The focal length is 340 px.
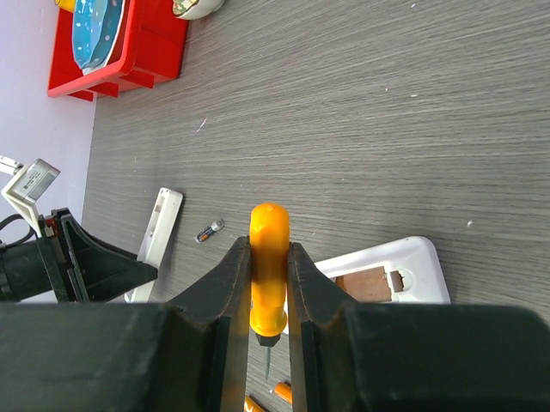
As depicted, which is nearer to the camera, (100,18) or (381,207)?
(381,207)

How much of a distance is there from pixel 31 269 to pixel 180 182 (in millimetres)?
180

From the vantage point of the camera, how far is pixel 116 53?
529 mm

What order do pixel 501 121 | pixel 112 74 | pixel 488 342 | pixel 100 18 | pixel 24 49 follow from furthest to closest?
pixel 24 49 > pixel 100 18 > pixel 112 74 > pixel 501 121 > pixel 488 342

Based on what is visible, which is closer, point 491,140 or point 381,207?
point 491,140

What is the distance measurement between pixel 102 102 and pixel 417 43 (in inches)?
24.87

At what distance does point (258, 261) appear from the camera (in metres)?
0.13

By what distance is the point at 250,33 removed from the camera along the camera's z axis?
1.155 ft

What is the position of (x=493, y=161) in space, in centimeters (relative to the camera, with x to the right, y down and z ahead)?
(12.2, -2.5, 18.7)

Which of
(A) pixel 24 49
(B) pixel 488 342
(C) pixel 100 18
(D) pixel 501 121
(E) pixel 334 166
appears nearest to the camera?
(B) pixel 488 342

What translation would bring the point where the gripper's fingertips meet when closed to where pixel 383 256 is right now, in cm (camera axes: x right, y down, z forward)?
(6.9, 1.3, 5.9)

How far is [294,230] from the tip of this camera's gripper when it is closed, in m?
0.14

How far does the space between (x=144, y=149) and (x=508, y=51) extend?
46.0 cm

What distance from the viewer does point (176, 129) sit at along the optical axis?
445mm

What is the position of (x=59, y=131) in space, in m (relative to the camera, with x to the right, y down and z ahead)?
(-0.462, -0.158, 0.710)

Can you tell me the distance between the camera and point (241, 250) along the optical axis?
124 millimetres

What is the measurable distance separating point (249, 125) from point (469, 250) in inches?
8.98

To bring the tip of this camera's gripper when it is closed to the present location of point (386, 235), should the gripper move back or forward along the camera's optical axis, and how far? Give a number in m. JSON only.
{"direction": "forward", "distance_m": 0.078}

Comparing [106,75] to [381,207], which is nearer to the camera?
[381,207]

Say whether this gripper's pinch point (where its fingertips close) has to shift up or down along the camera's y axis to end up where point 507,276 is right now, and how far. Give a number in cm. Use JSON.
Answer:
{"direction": "down", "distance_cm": 2.0}

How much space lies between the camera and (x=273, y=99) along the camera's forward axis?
1.043 ft

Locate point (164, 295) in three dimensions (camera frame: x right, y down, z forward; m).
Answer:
(-0.142, 0.115, 0.428)

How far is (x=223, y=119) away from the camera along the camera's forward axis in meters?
0.37

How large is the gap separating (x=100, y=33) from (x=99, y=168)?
0.24 m

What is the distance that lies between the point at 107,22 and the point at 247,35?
0.29 meters

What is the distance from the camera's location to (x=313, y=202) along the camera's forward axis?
0.900 ft

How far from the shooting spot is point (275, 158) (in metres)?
0.31
